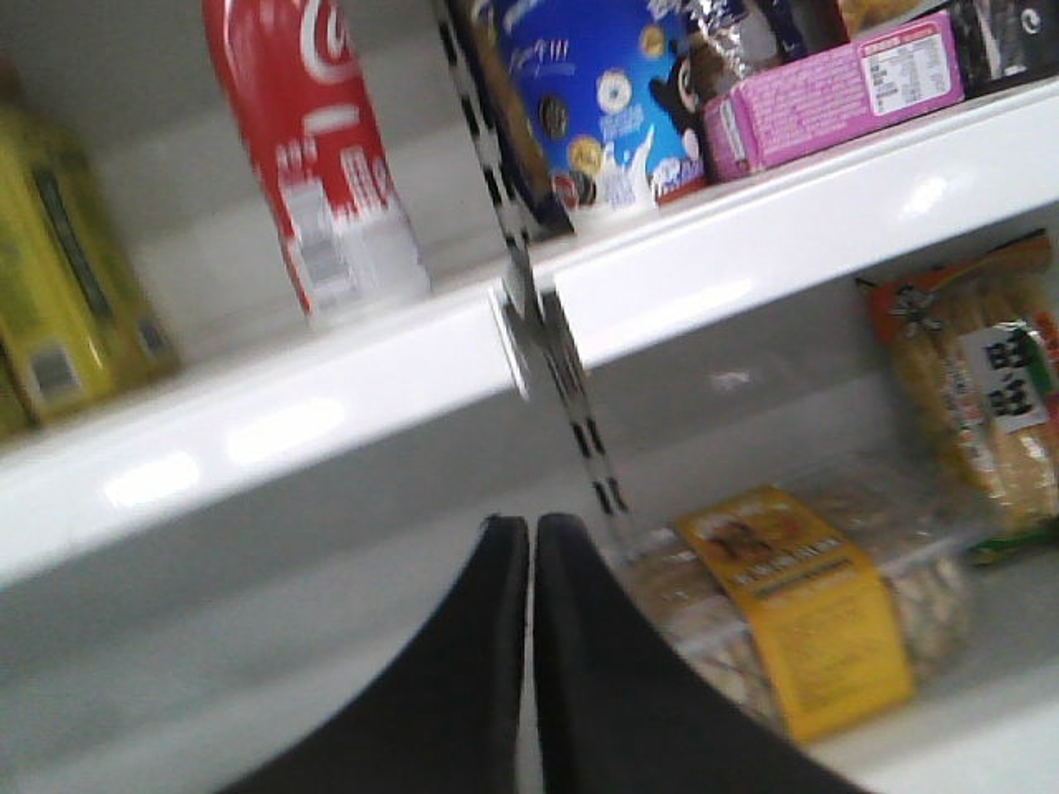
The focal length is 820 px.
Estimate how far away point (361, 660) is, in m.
0.668
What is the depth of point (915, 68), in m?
0.316
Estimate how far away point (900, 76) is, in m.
0.317
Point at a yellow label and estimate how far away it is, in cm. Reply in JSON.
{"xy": [811, 594], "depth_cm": 42.4}
